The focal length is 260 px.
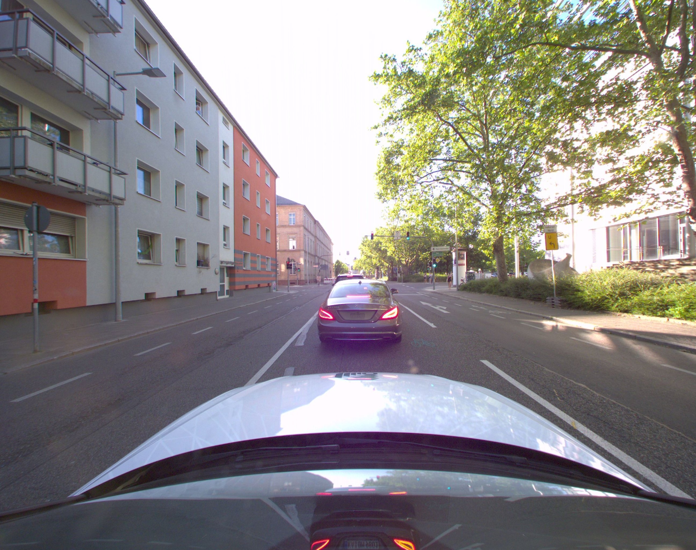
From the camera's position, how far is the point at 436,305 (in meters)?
12.9

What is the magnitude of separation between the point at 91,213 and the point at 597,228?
3417cm

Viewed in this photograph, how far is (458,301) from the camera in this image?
1517 cm

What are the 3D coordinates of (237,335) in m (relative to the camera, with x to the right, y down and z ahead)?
(-3.18, 1.69, 7.18)

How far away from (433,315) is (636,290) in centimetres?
645

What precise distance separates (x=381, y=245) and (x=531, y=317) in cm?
4810

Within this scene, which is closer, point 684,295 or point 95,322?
point 684,295

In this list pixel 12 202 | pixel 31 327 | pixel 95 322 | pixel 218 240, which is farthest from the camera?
pixel 218 240

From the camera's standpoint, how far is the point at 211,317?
10731 mm

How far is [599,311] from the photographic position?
366 inches

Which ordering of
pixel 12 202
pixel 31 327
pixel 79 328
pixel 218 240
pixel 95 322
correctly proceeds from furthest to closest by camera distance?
pixel 218 240, pixel 95 322, pixel 79 328, pixel 31 327, pixel 12 202

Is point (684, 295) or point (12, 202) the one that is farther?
point (684, 295)

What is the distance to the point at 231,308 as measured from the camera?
13.0 m

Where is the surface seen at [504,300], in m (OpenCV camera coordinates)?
(8.12, 1.45, 13.90)

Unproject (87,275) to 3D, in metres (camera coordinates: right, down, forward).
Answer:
(-8.42, 0.07, 8.27)

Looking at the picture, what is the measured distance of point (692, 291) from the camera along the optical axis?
708 cm

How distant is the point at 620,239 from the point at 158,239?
111ft

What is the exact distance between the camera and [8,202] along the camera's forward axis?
641cm

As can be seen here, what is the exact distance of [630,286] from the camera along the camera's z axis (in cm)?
917

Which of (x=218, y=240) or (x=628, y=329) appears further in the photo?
(x=218, y=240)

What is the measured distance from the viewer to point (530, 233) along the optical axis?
705 inches

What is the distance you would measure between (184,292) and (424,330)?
11.9 metres

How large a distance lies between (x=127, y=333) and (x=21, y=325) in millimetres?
2273
